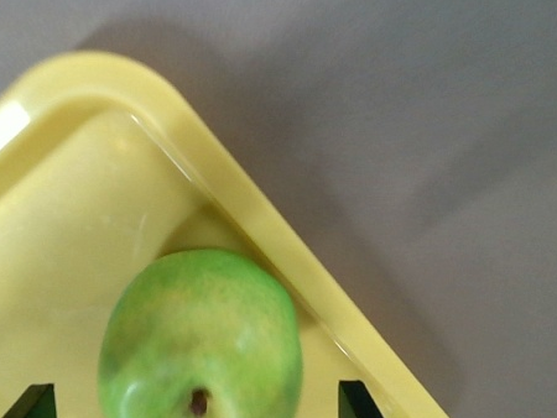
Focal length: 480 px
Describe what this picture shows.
A green apple sits in a yellow tray with a rounded corner on a plain grey surface, with dark gripper tips visible at the bottom edge.

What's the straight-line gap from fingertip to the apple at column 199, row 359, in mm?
around 15 mm

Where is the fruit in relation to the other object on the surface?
The green apple is in the yellow tray.

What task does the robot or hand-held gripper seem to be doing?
Picking up or placing fruit

